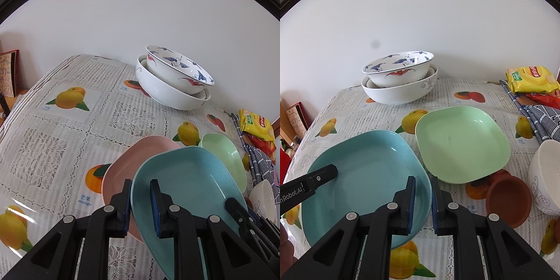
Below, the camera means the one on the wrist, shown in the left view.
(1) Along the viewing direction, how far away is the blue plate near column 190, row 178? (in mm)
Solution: 148 millimetres
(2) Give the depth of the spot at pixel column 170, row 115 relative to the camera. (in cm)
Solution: 28.1 centimetres
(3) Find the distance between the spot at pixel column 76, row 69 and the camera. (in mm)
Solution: 279 millimetres
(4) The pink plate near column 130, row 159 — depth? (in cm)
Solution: 17.2 centimetres
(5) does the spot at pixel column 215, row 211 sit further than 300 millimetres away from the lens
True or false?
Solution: false
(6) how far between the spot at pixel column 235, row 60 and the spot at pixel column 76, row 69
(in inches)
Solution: 19.6 inches
